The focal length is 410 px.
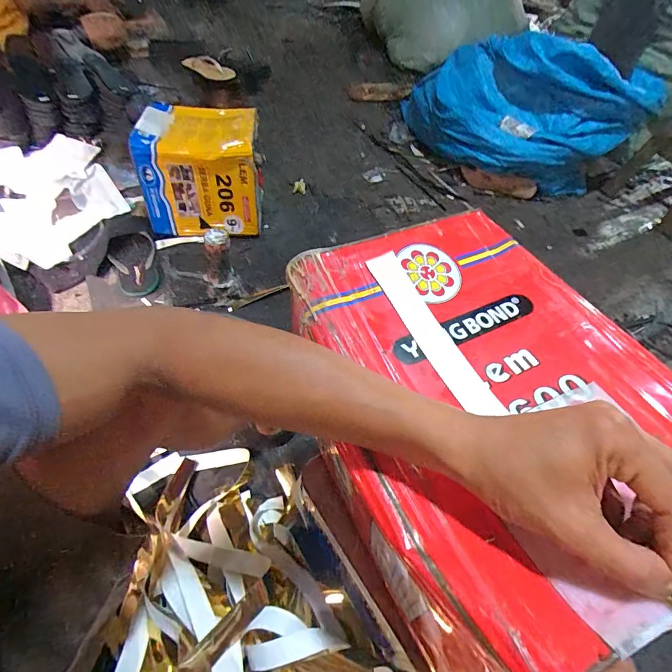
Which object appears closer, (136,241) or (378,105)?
(136,241)

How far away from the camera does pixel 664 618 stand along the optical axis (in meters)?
0.203

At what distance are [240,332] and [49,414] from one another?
119 millimetres

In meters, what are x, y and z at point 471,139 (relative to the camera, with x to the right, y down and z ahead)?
(0.382, -0.556, 1.153)

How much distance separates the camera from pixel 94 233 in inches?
37.25

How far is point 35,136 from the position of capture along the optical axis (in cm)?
113.7

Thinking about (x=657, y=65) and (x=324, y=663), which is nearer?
(x=324, y=663)

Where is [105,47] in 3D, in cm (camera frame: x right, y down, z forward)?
(-82.4, -102.9, 145.6)

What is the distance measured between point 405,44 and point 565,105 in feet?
3.309

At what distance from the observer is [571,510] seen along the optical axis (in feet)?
0.677

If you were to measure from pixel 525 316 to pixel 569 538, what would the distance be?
0.685 ft

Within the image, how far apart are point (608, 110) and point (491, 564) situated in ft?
3.875

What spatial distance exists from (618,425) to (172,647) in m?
0.548

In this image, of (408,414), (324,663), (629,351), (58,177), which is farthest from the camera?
(58,177)

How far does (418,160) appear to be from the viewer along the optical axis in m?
1.223

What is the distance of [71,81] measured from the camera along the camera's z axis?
1.146 metres

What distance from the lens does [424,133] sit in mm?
1237

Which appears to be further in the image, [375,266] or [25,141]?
[25,141]

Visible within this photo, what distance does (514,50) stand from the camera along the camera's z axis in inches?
39.54

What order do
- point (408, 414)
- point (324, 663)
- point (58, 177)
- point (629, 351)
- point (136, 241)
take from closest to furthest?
point (408, 414) → point (629, 351) → point (324, 663) → point (136, 241) → point (58, 177)

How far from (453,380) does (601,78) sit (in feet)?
3.432

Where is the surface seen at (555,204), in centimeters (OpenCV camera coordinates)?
(63.0, -37.8, 117.1)

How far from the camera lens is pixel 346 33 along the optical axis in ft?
6.919
